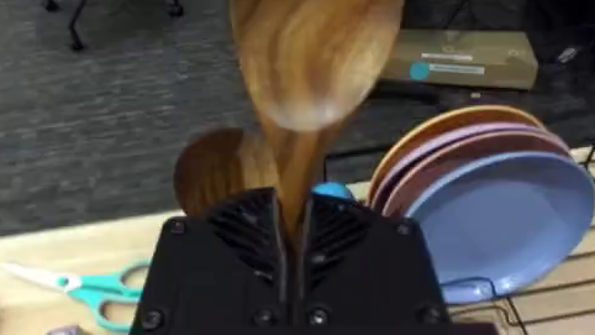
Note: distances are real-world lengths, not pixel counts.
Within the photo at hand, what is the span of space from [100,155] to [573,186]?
5.436 feet

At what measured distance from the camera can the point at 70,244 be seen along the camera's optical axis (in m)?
0.517

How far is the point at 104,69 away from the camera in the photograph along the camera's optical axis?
2026 millimetres

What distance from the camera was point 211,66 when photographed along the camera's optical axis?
6.571ft

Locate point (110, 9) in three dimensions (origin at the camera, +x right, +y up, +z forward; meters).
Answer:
(-0.988, 0.836, 2.339)

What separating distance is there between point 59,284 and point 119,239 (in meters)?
0.075

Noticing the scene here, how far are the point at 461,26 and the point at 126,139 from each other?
154.5 cm

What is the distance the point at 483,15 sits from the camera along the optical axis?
210.1cm

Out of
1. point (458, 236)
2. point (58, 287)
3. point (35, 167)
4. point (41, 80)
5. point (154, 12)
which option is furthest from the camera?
point (154, 12)

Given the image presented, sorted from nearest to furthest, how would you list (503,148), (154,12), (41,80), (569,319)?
(503,148)
(569,319)
(41,80)
(154,12)

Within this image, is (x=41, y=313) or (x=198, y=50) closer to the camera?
(x=41, y=313)

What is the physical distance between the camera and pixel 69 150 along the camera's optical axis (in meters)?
1.733

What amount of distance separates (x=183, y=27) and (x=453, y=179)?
2.090 metres

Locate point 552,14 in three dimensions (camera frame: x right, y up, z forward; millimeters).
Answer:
(1131, 682, 2013)

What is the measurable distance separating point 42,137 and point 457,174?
1844mm

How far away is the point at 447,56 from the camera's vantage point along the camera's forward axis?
1.775 m

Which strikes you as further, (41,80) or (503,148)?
(41,80)

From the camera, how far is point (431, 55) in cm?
178.7

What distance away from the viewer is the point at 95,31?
222.1 cm

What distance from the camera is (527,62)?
5.673 feet

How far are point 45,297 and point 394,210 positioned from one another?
1.235ft

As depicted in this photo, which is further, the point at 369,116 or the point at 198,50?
the point at 198,50

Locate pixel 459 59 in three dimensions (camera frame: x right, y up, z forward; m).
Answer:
(0.629, 0.418, 1.759)
